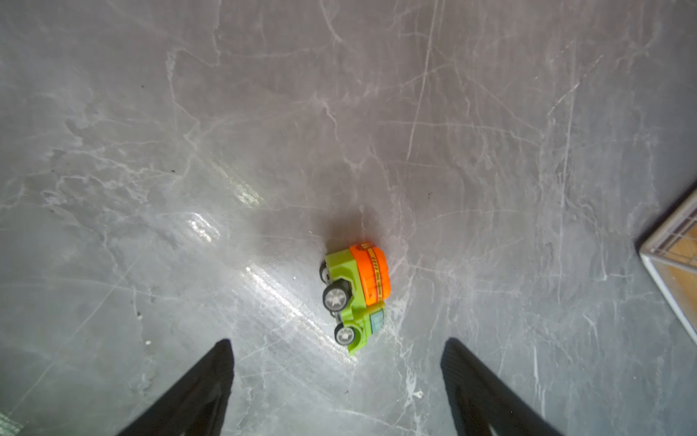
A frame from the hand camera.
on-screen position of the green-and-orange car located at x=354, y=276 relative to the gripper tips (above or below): above
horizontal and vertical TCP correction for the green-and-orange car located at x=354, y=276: right: 1 cm; up: 0 cm
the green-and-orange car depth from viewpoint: 13 cm
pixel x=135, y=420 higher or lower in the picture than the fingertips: lower
